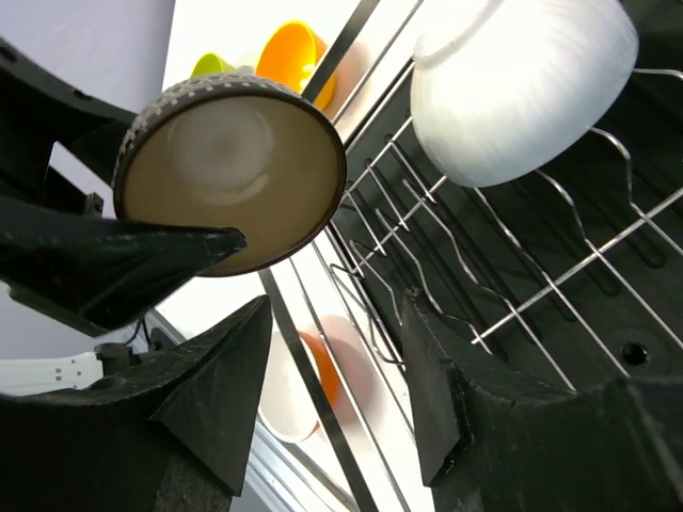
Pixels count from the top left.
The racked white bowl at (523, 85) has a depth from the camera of 0.183m.
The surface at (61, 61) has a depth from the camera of 0.737m.
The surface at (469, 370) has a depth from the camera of 0.081m.
